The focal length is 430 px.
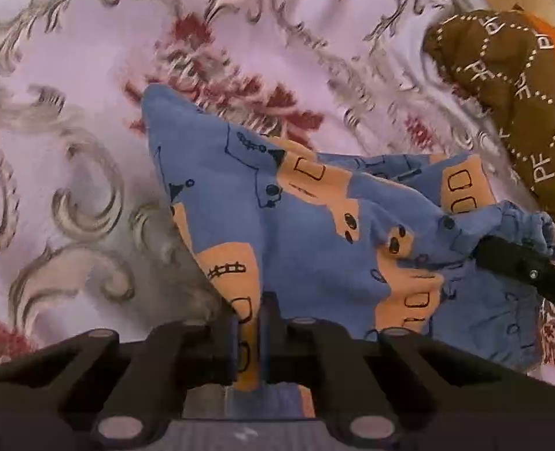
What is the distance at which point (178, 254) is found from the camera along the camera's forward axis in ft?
0.753

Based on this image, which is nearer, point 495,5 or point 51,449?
point 51,449

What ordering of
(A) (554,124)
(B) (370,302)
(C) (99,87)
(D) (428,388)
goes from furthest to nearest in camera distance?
(A) (554,124) > (C) (99,87) > (B) (370,302) > (D) (428,388)

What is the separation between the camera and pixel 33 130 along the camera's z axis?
0.226m

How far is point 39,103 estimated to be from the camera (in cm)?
23.7

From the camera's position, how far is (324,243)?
0.177m

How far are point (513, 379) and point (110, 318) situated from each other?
17.6 centimetres

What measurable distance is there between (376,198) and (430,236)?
3.6 centimetres

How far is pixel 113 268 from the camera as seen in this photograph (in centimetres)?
21.2

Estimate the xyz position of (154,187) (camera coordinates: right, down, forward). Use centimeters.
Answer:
(-7.3, -2.2, 24.6)

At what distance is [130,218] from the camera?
0.232 metres

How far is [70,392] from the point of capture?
0.066 metres

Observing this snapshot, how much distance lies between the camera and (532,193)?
43.5 cm

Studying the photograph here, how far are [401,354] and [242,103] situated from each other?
0.280m

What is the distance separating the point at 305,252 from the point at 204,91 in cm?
20.1

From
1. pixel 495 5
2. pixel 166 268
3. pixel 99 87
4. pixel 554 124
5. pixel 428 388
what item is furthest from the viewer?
pixel 495 5

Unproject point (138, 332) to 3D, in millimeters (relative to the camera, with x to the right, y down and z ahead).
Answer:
(-66, 52, 194)

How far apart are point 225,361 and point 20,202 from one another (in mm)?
171

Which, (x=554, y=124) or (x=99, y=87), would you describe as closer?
(x=99, y=87)

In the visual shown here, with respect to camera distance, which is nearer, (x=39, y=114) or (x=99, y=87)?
(x=39, y=114)

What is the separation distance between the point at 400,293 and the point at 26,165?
213mm

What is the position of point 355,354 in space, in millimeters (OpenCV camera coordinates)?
(17, 27, 87)

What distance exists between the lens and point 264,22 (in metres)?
0.385
